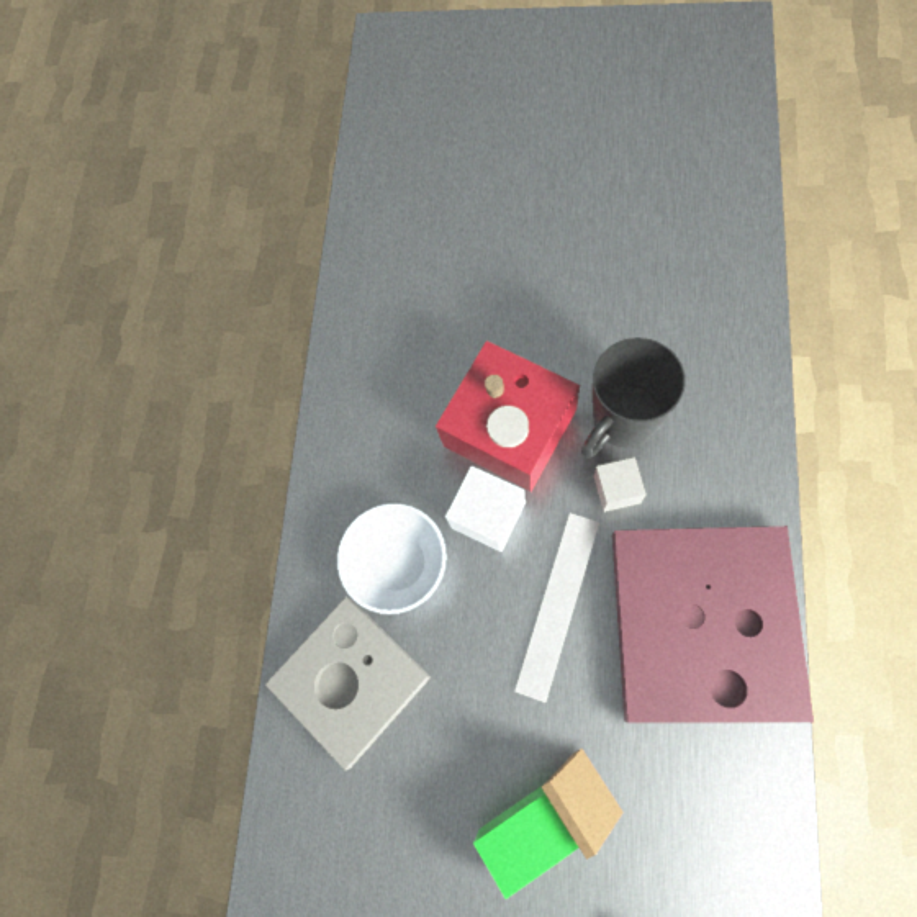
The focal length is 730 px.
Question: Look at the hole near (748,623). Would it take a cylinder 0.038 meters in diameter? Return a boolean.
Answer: false

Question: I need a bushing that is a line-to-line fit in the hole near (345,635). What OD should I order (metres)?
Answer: 0.024 meters

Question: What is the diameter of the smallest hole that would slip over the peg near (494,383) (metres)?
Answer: 0.017 meters

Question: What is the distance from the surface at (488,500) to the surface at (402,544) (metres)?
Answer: 0.110 meters

